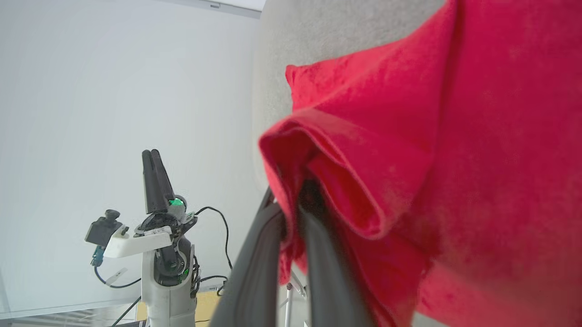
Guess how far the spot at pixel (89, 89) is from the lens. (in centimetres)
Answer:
63.1
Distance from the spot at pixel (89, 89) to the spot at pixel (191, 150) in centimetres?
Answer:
33.0
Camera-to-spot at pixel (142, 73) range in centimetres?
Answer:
67.8
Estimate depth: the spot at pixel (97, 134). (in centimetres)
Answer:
64.4
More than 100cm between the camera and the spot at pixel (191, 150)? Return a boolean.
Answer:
False
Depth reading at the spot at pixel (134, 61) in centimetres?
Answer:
66.7
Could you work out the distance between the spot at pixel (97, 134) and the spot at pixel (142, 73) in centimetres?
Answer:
22.6
